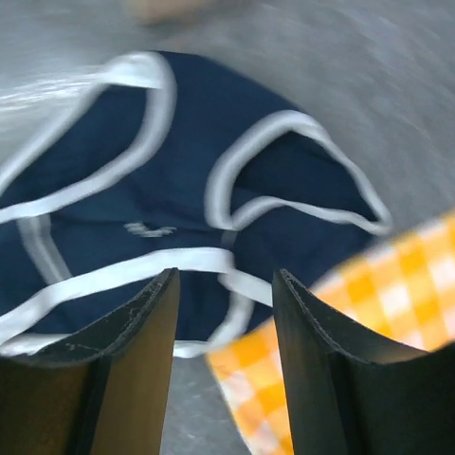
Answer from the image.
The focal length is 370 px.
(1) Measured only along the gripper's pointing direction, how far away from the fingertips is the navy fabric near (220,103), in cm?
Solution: 14.3 cm
